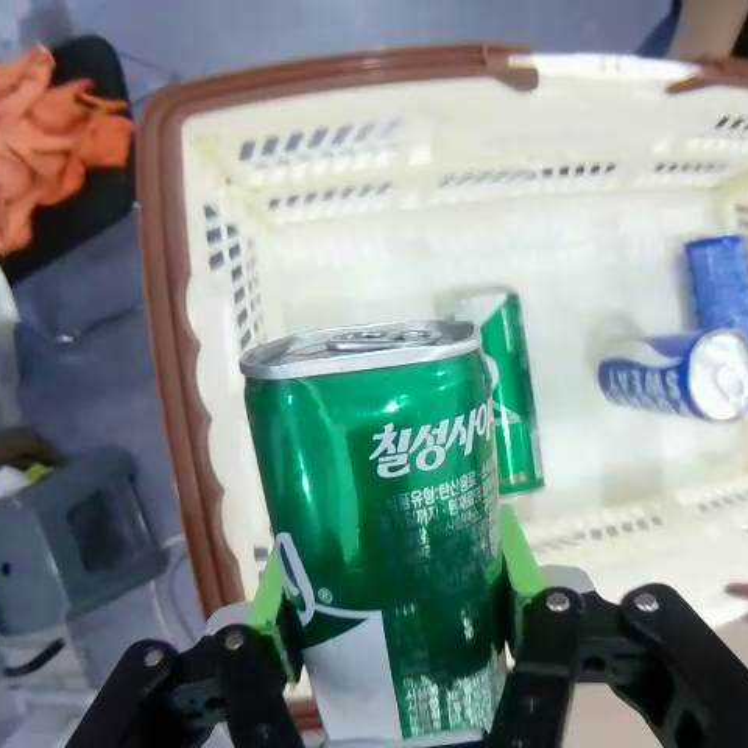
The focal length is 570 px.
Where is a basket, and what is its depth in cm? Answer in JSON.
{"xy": [337, 190], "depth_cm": 33.0}
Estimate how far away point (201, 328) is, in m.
0.209
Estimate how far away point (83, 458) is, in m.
1.182
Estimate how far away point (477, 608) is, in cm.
10.9
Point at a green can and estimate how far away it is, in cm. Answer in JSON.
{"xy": [371, 419], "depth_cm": 9.9}
